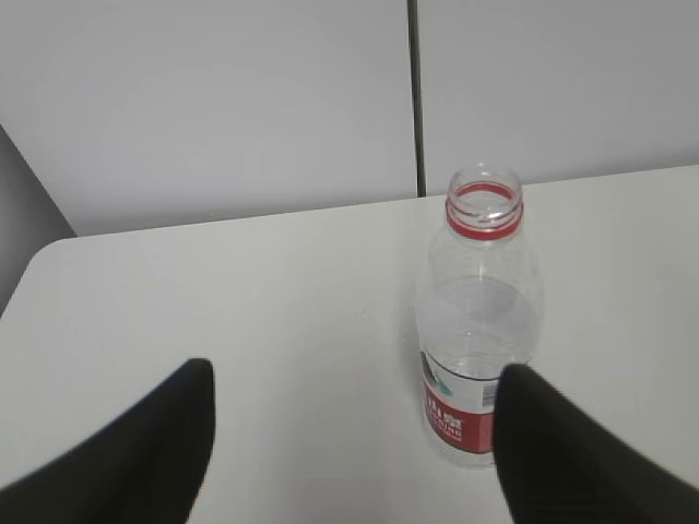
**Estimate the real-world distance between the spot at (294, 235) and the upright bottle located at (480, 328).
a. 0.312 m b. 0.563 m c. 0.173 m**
a

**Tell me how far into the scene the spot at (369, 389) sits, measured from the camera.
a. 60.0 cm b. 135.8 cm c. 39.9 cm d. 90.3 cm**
c

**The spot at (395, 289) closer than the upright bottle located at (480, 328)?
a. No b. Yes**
a

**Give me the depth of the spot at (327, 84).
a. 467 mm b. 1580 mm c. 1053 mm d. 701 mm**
a

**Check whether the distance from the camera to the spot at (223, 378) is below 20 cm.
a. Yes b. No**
b

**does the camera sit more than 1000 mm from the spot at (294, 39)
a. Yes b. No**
b

